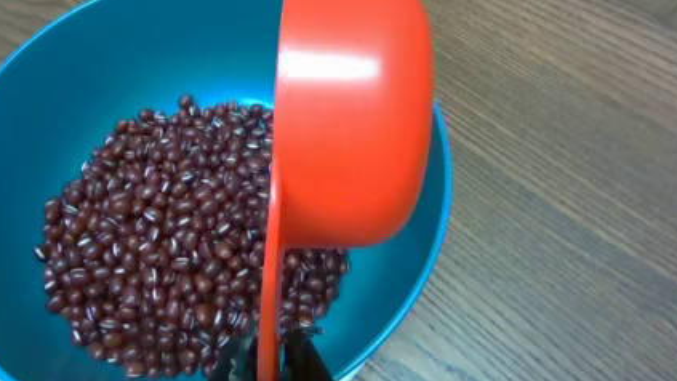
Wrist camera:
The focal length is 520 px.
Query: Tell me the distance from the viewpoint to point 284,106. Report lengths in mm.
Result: 90 mm
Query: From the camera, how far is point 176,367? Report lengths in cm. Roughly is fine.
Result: 19 cm
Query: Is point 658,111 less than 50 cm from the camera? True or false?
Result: true
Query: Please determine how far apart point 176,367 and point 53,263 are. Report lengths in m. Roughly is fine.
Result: 0.06 m
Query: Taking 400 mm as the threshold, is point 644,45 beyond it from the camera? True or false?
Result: false
